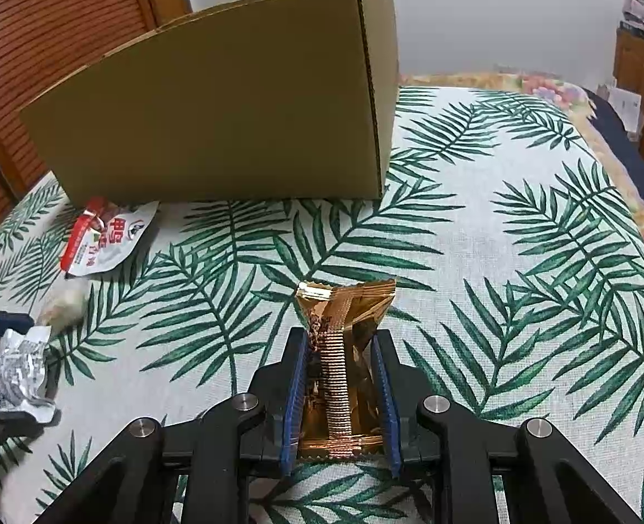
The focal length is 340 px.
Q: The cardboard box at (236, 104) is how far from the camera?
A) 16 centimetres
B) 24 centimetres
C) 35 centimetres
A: A
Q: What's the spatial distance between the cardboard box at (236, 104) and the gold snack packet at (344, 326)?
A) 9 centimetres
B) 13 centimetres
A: B
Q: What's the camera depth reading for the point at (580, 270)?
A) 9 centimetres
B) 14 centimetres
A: B
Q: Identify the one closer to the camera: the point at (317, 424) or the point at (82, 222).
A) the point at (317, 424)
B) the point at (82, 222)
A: A
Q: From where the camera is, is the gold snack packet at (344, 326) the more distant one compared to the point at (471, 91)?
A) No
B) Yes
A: A
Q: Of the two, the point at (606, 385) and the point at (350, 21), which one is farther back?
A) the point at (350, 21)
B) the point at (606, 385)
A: A
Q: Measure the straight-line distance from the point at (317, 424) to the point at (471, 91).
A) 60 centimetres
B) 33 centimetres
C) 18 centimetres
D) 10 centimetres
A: B
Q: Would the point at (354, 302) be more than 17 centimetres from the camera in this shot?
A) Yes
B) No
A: B
